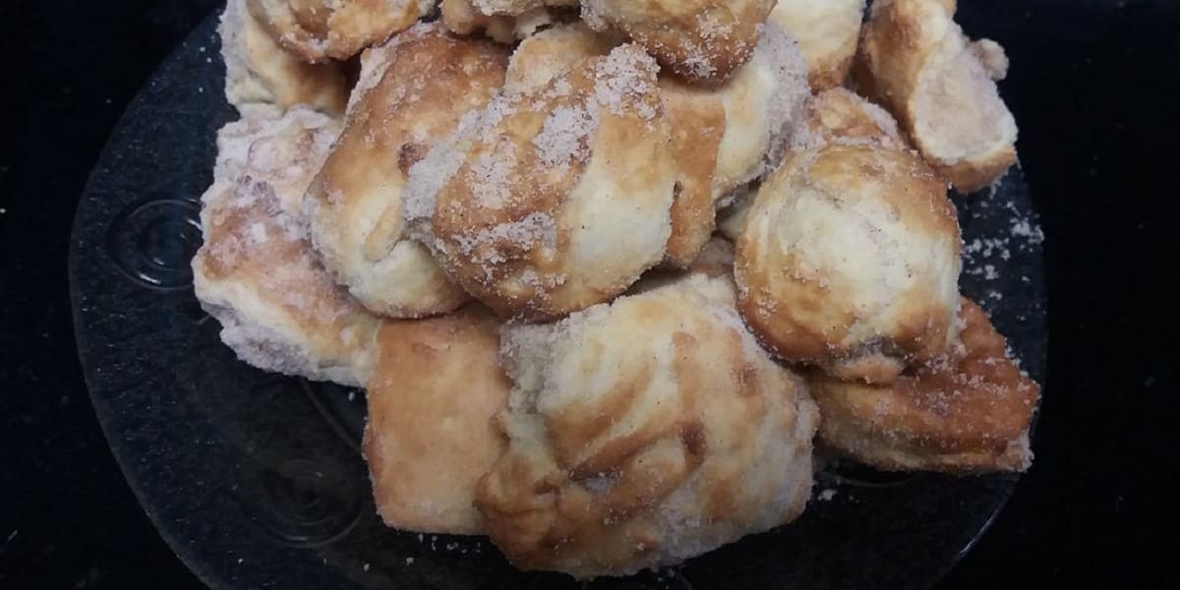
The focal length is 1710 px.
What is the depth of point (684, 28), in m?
0.348
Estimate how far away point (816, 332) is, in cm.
35.2
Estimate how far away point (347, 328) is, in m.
0.385
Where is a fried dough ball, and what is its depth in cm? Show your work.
Location: (645, 436)
Endpoints: (476, 497), (798, 379)
Span in pixels = √((798 − 476)² + (497 − 379)²) = 343 px
Actual span ≈ 7.0 cm
Depth = focal length × actual span / span in pixels = 1710 × 7.0 / 343 = 34.9 cm
